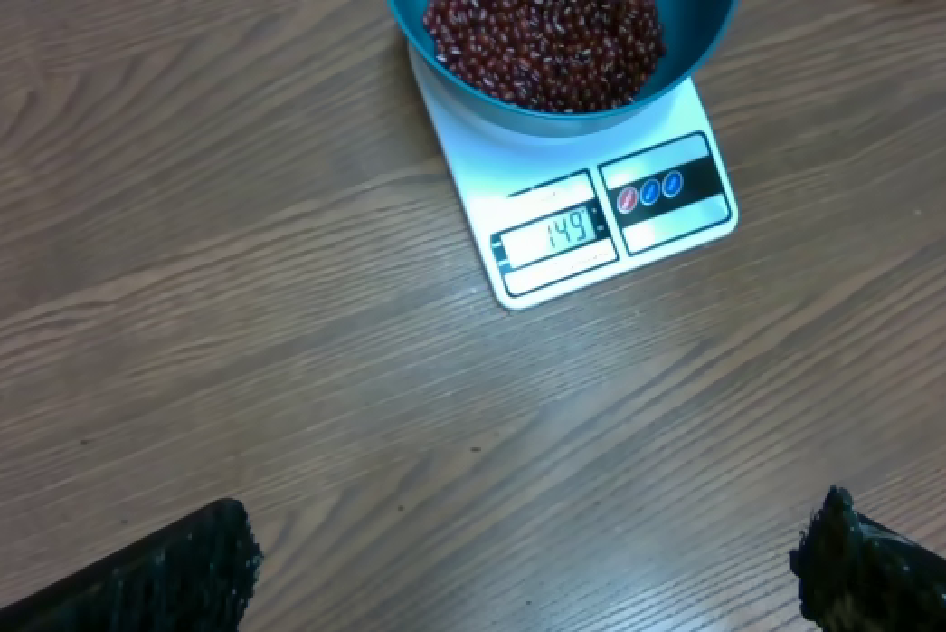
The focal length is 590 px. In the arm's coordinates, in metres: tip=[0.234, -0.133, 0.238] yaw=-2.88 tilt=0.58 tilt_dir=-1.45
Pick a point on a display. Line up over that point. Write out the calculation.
Display: at (554, 230)
Going straight down, the gripper lands at: (501, 436)
Offset right in the picture ≈ 0.028 m
Offset up in the picture ≈ 0.117 m
Picture right, in the arm's axes = (cos(yaw), sin(yaw)) = (cos(-2.88), sin(-2.88)) = (-0.966, -0.259)
Picture up, in the arm's axes = (-sin(yaw), cos(yaw)) = (0.259, -0.966)
Move = offset right × picture right + offset up × picture up = 0.028 × (-0.966, -0.259) + 0.117 × (0.259, -0.966) = (0.003, -0.120) m
New position = tip + move = (0.234, -0.133) + (0.003, -0.120) = (0.237, -0.253) m
Distance to move = √(0.003² + (-0.120)²) = 0.120 m
Lined up before the move (within 0.02 m)? 0.120 ≥ 0.02, so no
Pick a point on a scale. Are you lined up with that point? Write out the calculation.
Scale: at (597, 254)
Going straight down, the gripper lands at: (501, 436)
Offset right in the picture ≈ 0.054 m
Offset up in the picture ≈ 0.104 m
Picture right, in the arm's axes = (cos(yaw), sin(yaw)) = (cos(-2.88), sin(-2.88)) = (-0.966, -0.259)
Picture up, in the arm's axes = (-sin(yaw), cos(yaw)) = (0.259, -0.966)
Move = offset right × picture right + offset up × picture up = 0.054 × (-0.966, -0.259) + 0.104 × (0.259, -0.966) = (-0.025, -0.114) m
New position = tip + move = (0.234, -0.133) + (-0.025, -0.114) = (0.209, -0.247) m
Distance to move = √((-0.025)² + (-0.114)²) = 0.117 m
Lined up (within 0.02 m)? 0.117 ≥ 0.02, so no
